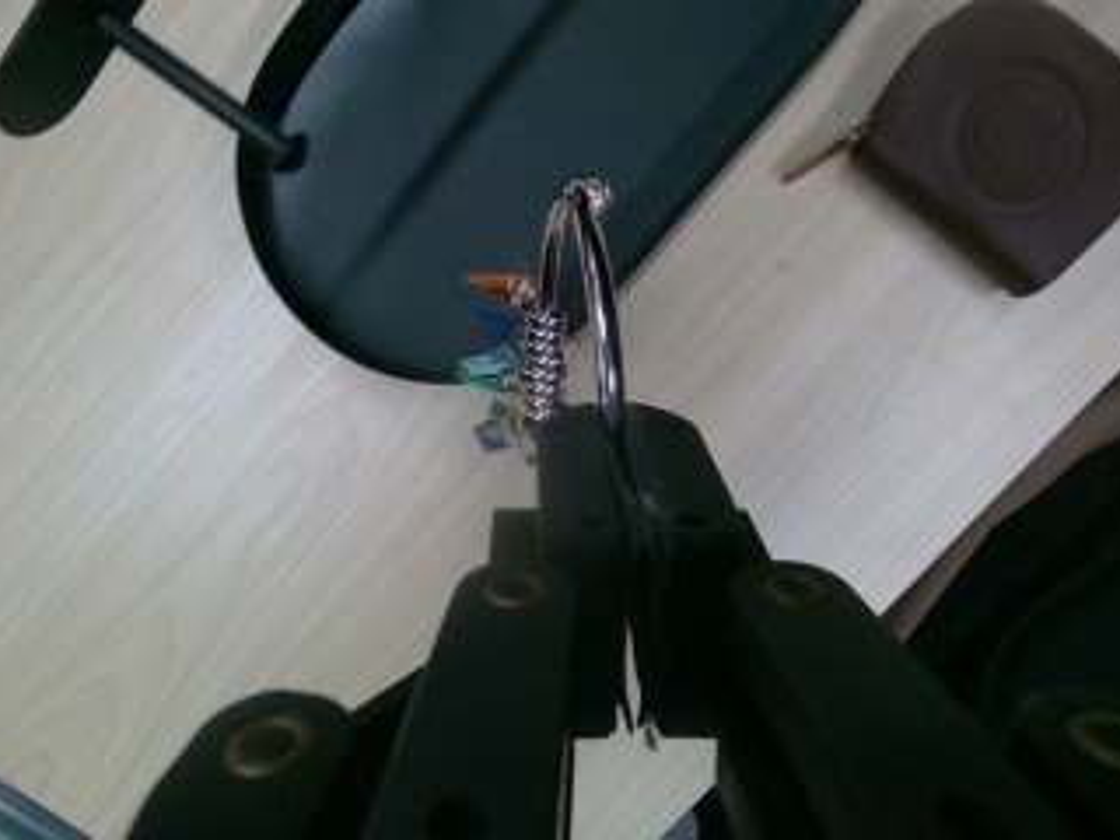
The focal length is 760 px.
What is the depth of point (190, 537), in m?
0.330
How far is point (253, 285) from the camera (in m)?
0.313
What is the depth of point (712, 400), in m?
0.334
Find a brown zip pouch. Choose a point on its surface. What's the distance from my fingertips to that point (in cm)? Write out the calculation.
Where the fingertips would meet: pixel (604, 470), depth ≈ 11.4 cm
Brown zip pouch: pixel (1009, 131), depth ≈ 29.6 cm
Forward = object depth − fingertip depth = 29.6 − 11.4 = 18.2 cm
Right of the fingertips ≈ 17.5 cm
Down from the fingertips ≈ -12.1 cm
Straight-line distance = √(forward² + right² + down²) = √(18.2² + 17.5² + (-12.1)²) = 28.0 cm
